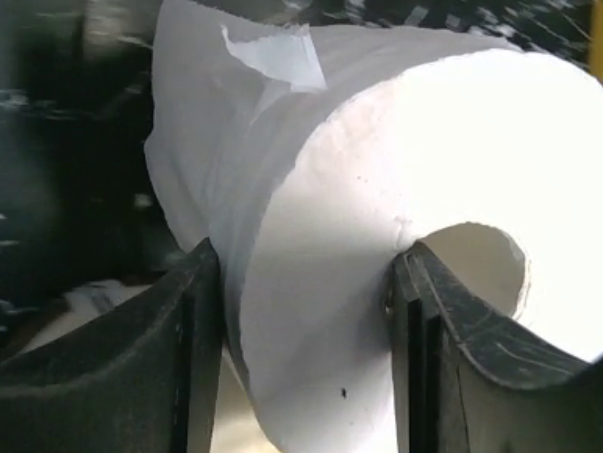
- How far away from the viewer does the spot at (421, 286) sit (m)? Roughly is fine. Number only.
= 0.11
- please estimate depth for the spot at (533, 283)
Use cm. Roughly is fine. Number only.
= 15
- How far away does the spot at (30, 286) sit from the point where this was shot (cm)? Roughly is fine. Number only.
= 25
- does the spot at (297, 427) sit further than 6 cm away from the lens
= Yes.
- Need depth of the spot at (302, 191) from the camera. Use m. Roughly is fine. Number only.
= 0.12
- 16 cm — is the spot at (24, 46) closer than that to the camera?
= No.
